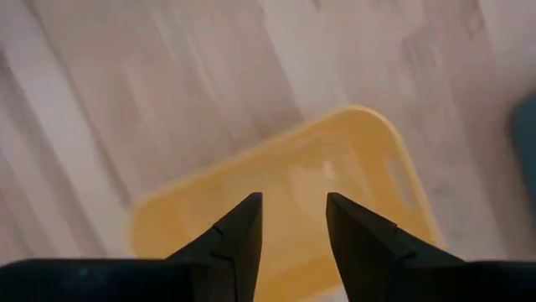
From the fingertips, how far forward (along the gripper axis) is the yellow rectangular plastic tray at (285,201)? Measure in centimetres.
13.1
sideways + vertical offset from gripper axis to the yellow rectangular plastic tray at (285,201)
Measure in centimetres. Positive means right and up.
0.5, -7.9
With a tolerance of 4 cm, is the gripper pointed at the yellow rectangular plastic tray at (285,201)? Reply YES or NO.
NO.
